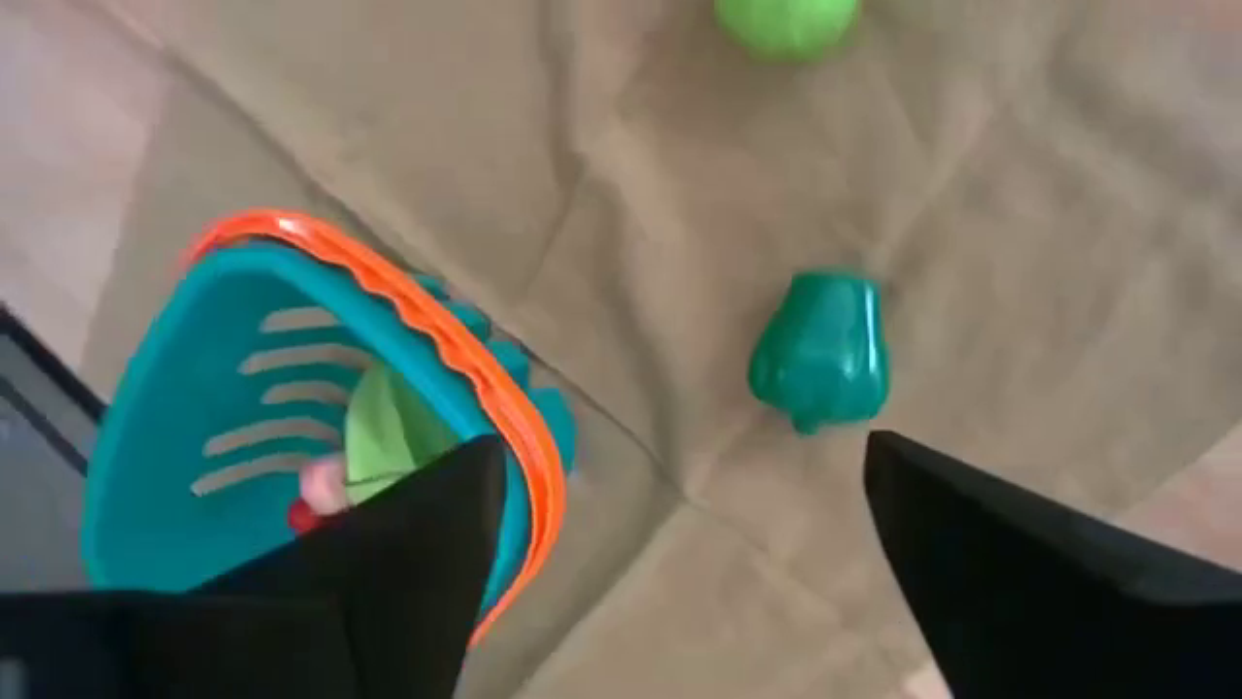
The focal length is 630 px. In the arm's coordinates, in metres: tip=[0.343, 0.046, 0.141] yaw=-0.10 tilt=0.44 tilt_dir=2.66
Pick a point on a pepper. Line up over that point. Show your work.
Pepper: at (819, 350)
Going straight down, the gripper lands at: (796, 346)
Offset right in the image ≈ 0.007 m
Offset up in the image ≈ -0.001 m
Image right, in the arm's axes = (cos(yaw), sin(yaw)) = (cos(-0.10), sin(-0.10)) = (0.995, -0.100)
Image up, in the arm's axes = (-sin(yaw), cos(yaw)) = (0.100, 0.995)
Move = offset right · image right + offset up · image up = 0.007 · (0.995, -0.100) + (-0.001) · (0.100, 0.995) = (0.007, -0.002) m
Goal = tip + move = (0.343, 0.046) + (0.007, -0.002) = (0.350, 0.044) m
Length of the move = √(0.007² + (-0.002)²) = 0.007 m
Lined up to begin with (within 0.02 m)? 0.007 < 0.02, so yes
